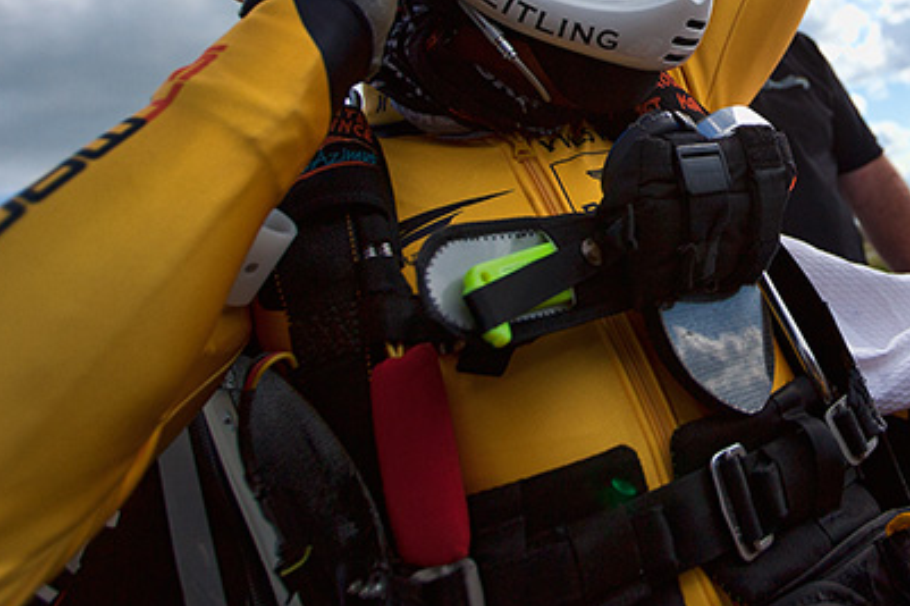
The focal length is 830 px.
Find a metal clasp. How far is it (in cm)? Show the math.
Position in the image: (738, 502)
Edges: (722, 450), (754, 557)
Apparent span = √((754 - 722)² + (557 - 450)²) = 112 px
Real span ≈ 7.2 cm
Depth = focal length × real span / apparent span = 830 × 7.2 / 112 = 53.4 cm
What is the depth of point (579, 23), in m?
0.620
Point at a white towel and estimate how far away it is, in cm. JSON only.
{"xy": [908, 327], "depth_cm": 78.0}
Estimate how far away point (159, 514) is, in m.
0.643
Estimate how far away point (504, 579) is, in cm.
50.1
